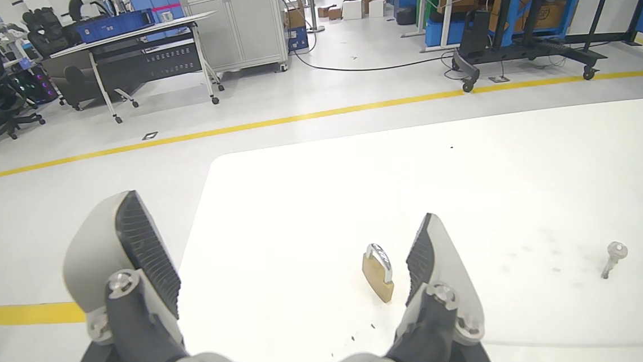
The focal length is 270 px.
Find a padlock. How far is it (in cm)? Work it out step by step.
Pixel: (376, 263)
Edges: (367, 248), (391, 297)
Apparent size = sqrt((391 - 367)^2 + (297 - 248)^2) = 55 px
Real size: about 5.5 cm
Distance = focal length * real size / apparent size = 270 * 5.5 / 55 = 27.0 cm
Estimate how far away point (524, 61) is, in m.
2.160
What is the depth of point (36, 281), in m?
1.411
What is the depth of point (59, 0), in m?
2.956
